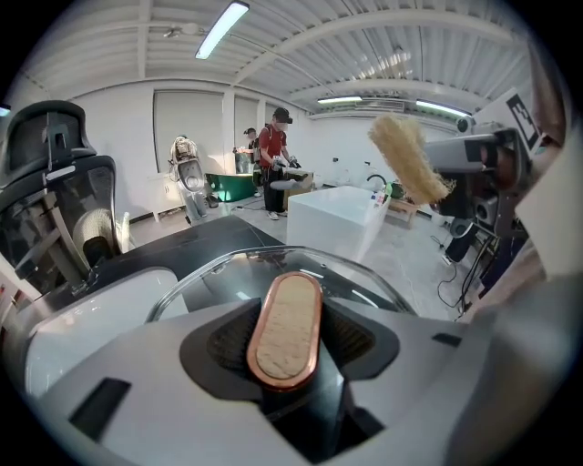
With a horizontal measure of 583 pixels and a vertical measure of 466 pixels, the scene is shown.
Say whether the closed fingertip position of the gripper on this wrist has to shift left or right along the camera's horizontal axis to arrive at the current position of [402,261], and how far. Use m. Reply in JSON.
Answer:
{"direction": "right", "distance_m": 1.399}

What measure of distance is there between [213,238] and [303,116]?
17.452 ft

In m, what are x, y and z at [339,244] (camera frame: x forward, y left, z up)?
(1.036, -0.371, -0.100)

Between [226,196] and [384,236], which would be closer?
[384,236]

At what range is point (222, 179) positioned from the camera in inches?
95.54

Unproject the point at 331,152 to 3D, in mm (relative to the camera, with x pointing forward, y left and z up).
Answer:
(4151, -1323, 2661)

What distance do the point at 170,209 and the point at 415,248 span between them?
4.208 m

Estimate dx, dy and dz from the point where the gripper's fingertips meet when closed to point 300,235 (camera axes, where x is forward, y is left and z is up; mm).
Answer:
(1184, -72, 18)

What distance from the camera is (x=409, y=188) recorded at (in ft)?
0.332

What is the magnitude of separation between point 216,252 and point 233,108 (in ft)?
12.509

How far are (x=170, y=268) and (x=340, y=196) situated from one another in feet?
4.911

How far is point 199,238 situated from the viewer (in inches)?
10.44

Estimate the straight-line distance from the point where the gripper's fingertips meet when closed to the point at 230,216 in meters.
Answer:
0.331

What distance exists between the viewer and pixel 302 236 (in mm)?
1271

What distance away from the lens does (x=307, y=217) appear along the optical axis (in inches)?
45.50

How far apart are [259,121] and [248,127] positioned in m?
0.385

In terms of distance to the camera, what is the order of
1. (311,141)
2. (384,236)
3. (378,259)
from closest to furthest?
(378,259) < (384,236) < (311,141)

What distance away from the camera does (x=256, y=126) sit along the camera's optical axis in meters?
3.044

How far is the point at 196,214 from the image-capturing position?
77.74 inches

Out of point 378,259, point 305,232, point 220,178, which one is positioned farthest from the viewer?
point 220,178

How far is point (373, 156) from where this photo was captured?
11.013 ft

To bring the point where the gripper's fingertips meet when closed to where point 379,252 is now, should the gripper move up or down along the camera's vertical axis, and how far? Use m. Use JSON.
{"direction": "down", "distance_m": 0.222}

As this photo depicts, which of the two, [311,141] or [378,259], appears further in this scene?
[311,141]

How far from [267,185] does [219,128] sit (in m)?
2.126

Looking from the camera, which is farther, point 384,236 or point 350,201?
point 384,236

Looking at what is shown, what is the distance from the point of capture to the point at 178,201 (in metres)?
2.061

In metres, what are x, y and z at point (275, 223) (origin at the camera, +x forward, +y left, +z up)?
(2.049, 0.242, 0.122)
